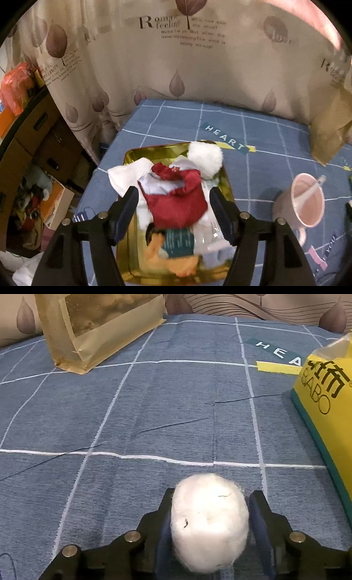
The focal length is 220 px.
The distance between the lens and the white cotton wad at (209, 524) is 8.5cm.
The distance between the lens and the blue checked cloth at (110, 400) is 19.1cm.
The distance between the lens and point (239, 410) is 17.0cm.
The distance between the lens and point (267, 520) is 8.2cm.
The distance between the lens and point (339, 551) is 5.6cm.
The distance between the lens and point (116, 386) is 20.4cm.
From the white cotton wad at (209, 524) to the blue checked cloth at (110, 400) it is 14.7cm.
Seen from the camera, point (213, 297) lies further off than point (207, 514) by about 21.8cm.
